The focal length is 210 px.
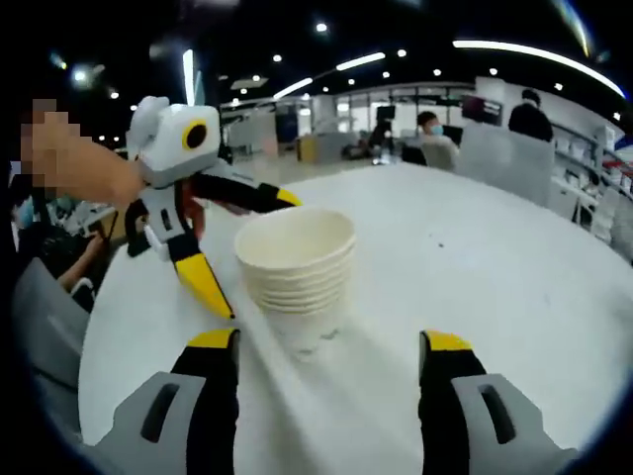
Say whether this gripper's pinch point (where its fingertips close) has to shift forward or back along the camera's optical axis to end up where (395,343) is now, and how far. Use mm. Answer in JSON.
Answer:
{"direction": "forward", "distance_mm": 40}

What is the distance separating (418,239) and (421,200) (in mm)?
204

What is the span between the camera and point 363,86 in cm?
461.7

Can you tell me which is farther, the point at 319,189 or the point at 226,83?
the point at 226,83

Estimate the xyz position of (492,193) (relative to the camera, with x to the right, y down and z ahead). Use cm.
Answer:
(58.3, -16.5, 55.3)

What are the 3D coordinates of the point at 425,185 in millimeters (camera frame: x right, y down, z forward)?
(316, -174, 597)

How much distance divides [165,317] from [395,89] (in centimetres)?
637.6

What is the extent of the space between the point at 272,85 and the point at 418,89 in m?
4.096

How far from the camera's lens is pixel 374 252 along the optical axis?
0.976 ft

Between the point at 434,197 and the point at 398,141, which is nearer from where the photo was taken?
the point at 434,197

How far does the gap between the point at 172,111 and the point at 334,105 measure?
6138mm

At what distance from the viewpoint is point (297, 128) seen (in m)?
5.312

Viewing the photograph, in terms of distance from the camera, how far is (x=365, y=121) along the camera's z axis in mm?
5054

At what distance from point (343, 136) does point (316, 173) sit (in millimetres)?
1685

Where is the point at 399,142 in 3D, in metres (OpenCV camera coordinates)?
(1.831, -2.470, 4.628)

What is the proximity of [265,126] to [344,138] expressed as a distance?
2.362 m

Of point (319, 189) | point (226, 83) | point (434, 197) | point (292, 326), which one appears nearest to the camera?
point (292, 326)

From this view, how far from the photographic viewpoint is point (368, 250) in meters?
0.302

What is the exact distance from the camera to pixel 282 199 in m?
0.212

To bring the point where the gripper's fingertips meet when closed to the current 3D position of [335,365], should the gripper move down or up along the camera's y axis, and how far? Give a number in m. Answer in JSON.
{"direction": "down", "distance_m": 0.051}

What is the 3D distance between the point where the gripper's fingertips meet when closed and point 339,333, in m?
0.066

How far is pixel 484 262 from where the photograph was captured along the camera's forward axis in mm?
251

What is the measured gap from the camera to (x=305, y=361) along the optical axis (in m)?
0.159

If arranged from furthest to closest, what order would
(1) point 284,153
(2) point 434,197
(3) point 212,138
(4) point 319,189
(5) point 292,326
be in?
(1) point 284,153, (4) point 319,189, (2) point 434,197, (3) point 212,138, (5) point 292,326

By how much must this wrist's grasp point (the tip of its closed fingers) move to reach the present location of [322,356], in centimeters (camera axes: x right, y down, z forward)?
(-1.4, 4.7, 3.6)

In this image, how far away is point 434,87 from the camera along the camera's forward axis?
12.754ft

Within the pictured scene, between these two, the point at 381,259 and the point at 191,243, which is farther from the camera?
the point at 381,259
